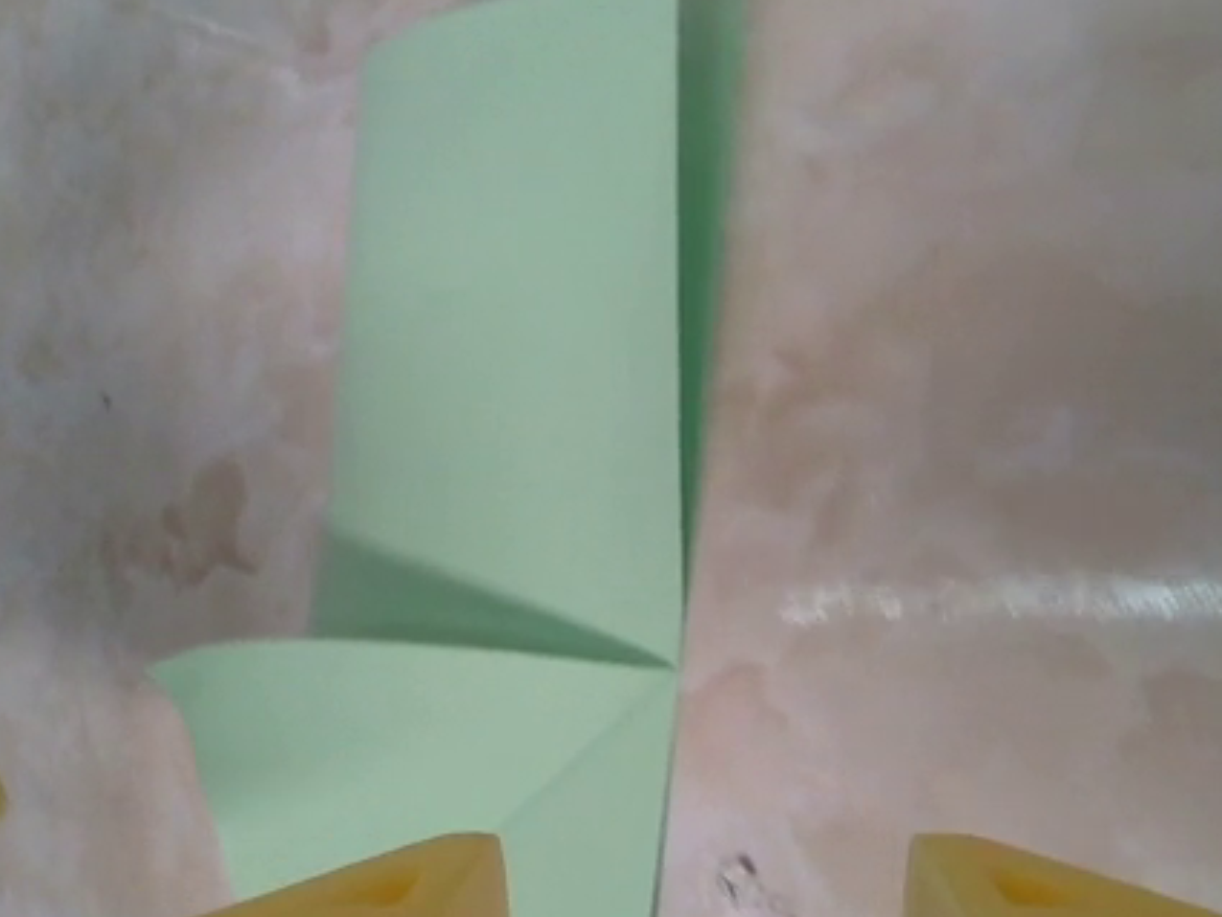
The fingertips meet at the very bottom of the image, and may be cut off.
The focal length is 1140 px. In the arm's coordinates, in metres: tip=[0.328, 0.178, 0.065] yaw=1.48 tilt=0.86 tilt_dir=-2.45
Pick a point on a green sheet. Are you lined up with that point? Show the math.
Green sheet: at (481, 685)
Where the gripper would land if lowered vertically: (989, 796)
Gap right in the picture ~ -0.093 m
Gap up in the picture ~ 0.009 m
Picture right, in the arm's axes = (cos(yaw), sin(yaw)) = (cos(1.48), sin(1.48)) = (0.091, 0.996)
Picture up, in the arm's axes = (-sin(yaw), cos(yaw)) = (-0.996, 0.091)
Move = gap right * picture right + gap up * picture up = -0.093 * (0.091, 0.996) + 0.009 * (-0.996, 0.091) = (-0.017, -0.092) m
Goal = tip + move = (0.328, 0.178) + (-0.017, -0.092) = (0.311, 0.086) m
Distance to move = sqrt((-0.017)**2 + (-0.092)**2) = 0.094 m
Lined up (within 0.02 m)? 0.094 >= 0.02, so no
